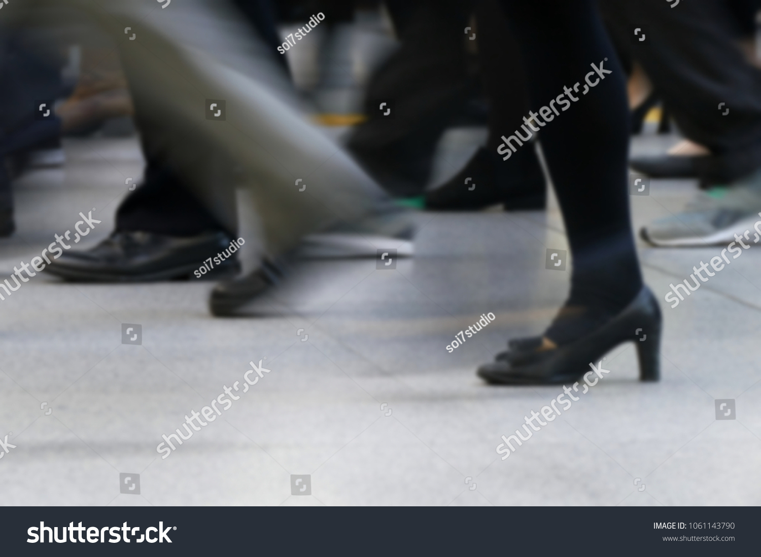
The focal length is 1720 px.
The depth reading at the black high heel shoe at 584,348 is 2.08 m.
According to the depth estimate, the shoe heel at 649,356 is 2.11 m from the camera.
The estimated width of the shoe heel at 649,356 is 0.03 m.
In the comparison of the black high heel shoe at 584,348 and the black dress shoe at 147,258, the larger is the black dress shoe.
